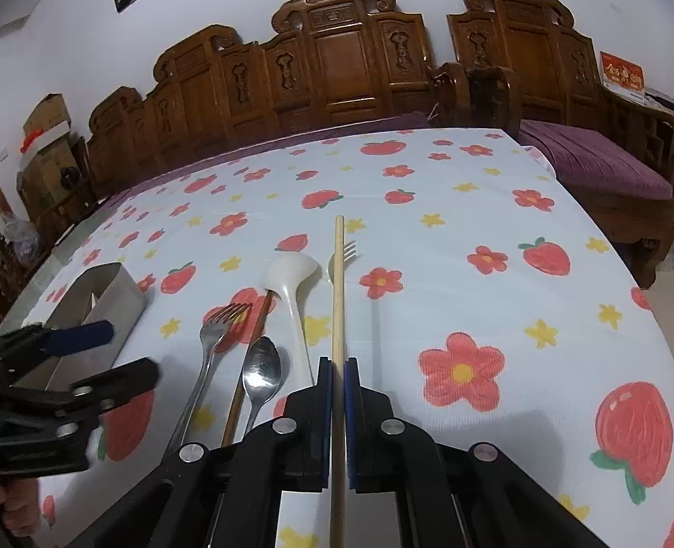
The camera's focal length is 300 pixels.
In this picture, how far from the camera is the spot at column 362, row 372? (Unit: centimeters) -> ~18.0cm
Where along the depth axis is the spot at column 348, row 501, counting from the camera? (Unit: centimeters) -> ~12.1cm
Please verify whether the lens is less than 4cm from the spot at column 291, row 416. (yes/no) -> no
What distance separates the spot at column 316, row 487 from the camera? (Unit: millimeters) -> ~62mm
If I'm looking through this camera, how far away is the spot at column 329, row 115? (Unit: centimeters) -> ~110.9cm
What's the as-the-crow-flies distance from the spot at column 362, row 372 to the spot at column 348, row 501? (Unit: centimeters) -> ~8.1cm
